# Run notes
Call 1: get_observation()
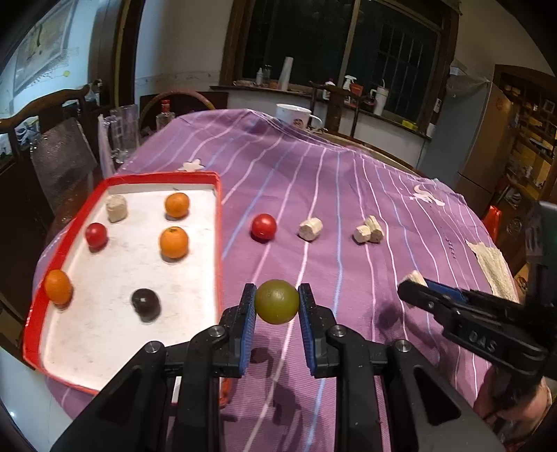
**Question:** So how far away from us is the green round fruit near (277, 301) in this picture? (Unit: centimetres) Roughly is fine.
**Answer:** 11

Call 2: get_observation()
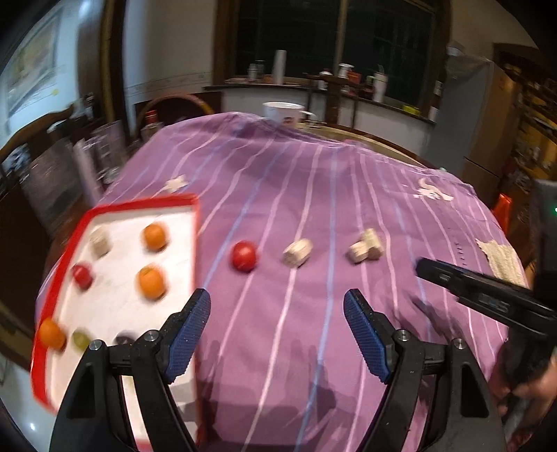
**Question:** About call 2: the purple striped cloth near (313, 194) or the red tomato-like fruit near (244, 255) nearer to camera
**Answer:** red tomato-like fruit

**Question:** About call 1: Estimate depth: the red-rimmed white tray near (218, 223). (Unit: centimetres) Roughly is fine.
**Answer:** 23

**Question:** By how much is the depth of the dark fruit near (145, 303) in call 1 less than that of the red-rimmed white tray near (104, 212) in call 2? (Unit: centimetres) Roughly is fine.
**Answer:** 11

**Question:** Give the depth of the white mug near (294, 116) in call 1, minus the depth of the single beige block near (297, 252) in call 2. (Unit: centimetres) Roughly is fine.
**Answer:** 30

